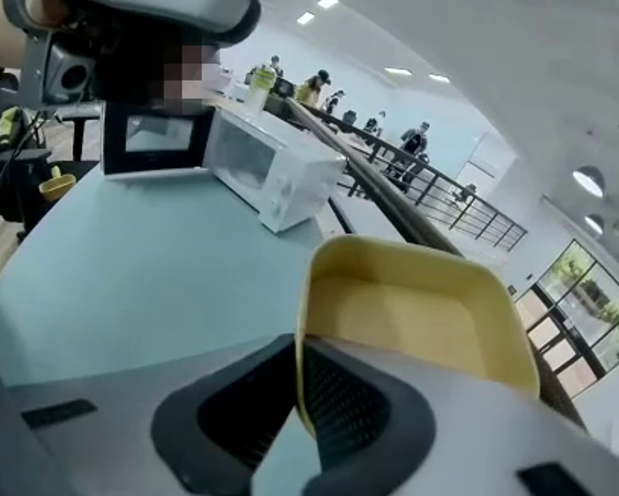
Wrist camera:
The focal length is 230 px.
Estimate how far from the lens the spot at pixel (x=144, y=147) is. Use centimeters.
approx. 56.9 centimeters
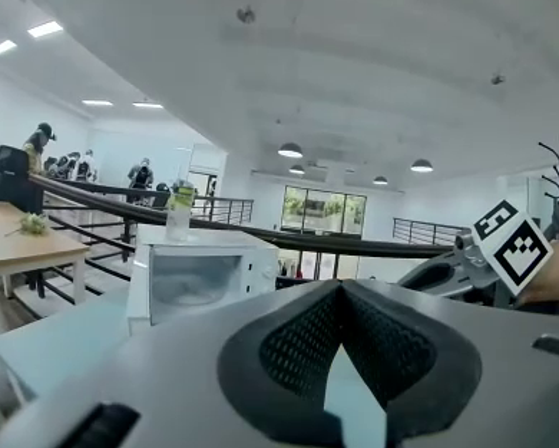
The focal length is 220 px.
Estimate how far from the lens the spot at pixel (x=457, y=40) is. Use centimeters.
approx. 154.5 centimeters
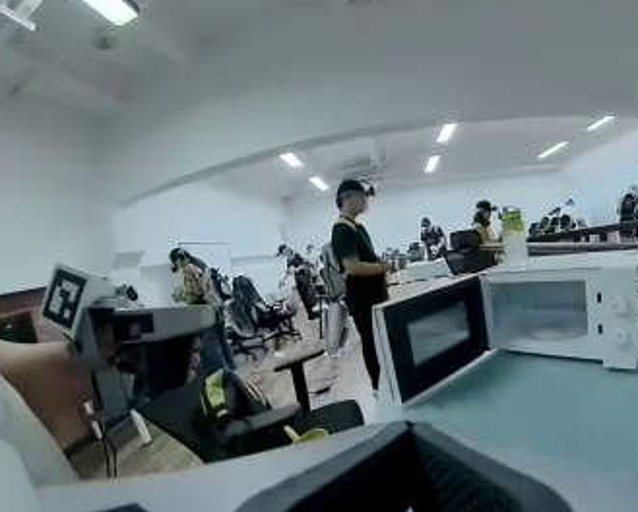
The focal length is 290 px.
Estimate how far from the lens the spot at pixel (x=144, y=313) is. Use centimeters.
approx. 27.7 centimeters
